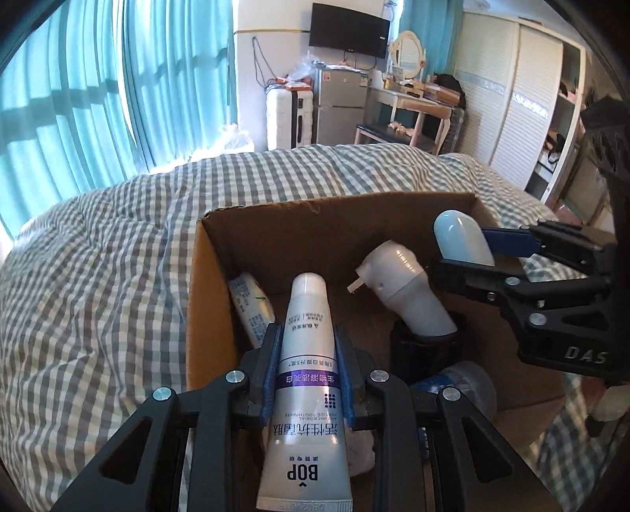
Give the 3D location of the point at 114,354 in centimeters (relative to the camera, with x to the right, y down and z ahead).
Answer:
(-16.9, 7.4, 15.4)

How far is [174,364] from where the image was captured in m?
0.177

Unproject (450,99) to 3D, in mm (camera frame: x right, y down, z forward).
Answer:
(1315, -1551, 1501)

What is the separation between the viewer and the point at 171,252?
239 mm

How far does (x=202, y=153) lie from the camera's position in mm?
1510

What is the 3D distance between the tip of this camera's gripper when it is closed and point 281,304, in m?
0.086

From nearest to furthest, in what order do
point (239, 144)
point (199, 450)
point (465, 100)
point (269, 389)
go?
point (199, 450), point (269, 389), point (239, 144), point (465, 100)

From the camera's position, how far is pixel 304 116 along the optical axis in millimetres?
1437

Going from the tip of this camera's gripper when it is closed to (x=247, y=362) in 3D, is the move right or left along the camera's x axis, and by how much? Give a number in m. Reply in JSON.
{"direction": "left", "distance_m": 0.023}

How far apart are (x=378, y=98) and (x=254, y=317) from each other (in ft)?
7.216

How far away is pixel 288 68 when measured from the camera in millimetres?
1418

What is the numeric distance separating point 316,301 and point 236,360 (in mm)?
78

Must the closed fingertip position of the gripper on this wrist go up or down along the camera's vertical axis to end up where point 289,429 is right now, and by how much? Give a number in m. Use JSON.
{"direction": "down", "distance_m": 0.020}

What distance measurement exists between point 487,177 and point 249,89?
6.039 ft

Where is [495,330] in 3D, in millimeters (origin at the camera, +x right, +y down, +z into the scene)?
(158, 50, 151)

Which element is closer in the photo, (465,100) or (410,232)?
(410,232)

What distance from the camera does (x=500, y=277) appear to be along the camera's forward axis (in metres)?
0.085

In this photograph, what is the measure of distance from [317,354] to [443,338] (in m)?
0.114

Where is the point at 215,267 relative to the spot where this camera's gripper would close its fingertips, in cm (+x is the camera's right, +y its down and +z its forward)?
(-5.6, -3.6, 1.4)

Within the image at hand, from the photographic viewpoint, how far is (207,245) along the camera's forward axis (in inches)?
5.32

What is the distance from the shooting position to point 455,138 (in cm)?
186.0

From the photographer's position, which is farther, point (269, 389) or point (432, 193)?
point (432, 193)

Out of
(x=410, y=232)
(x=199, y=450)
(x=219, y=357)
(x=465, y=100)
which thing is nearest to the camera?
(x=199, y=450)

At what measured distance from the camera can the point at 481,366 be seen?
16.4 centimetres

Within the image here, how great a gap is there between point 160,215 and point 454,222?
1.145 feet

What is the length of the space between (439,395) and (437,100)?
95.02 inches
